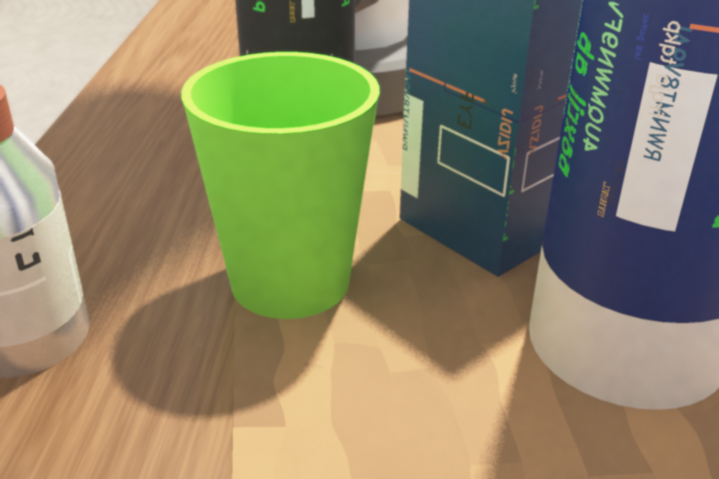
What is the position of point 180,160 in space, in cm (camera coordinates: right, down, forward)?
(-9.7, -4.3, 44.1)

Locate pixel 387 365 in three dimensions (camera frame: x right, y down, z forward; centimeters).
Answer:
(1.1, 4.8, 30.8)

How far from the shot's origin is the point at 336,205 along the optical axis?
0.302 m

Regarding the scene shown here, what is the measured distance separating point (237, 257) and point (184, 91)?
6.6 centimetres

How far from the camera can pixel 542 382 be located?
302 mm

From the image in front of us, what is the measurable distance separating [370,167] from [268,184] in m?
0.156

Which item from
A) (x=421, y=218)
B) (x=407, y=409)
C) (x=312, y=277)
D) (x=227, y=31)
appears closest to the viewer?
(x=407, y=409)

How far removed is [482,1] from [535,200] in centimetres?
8.9

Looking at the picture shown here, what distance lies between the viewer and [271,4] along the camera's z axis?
0.377 meters

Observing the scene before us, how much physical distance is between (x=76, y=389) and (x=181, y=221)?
114 mm

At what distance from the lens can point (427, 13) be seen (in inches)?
12.90

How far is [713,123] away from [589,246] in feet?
0.192

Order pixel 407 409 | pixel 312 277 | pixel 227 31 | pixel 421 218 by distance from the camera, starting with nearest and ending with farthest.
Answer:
pixel 407 409, pixel 312 277, pixel 421 218, pixel 227 31

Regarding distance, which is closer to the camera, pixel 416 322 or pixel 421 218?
pixel 416 322

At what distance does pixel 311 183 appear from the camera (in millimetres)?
288

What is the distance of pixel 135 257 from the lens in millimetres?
366

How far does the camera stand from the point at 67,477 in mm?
263

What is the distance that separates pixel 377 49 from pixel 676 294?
0.894 feet

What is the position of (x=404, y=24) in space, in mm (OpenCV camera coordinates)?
(27, -130, 493)

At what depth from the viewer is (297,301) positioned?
1.065 feet

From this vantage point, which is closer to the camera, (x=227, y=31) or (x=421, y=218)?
(x=421, y=218)

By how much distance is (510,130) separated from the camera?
31.7 centimetres
